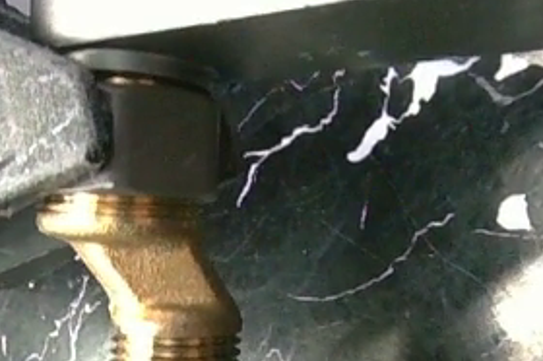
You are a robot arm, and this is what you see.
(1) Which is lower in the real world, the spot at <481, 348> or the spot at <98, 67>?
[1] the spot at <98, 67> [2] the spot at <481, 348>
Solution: [2] the spot at <481, 348>
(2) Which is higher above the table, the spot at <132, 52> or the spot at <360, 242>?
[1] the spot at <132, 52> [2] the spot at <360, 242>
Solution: [1] the spot at <132, 52>
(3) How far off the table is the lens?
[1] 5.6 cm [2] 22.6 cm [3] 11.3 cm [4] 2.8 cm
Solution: [3] 11.3 cm
